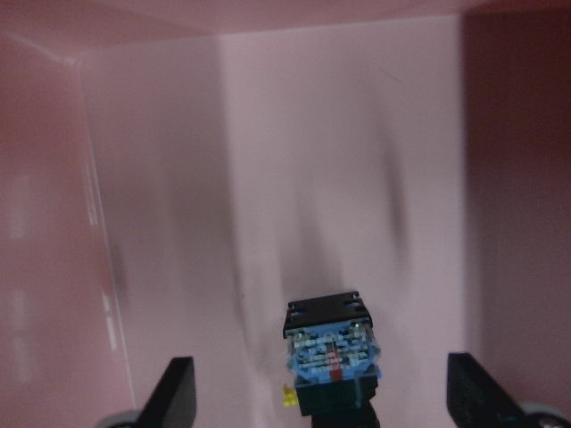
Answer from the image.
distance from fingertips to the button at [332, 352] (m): 0.007
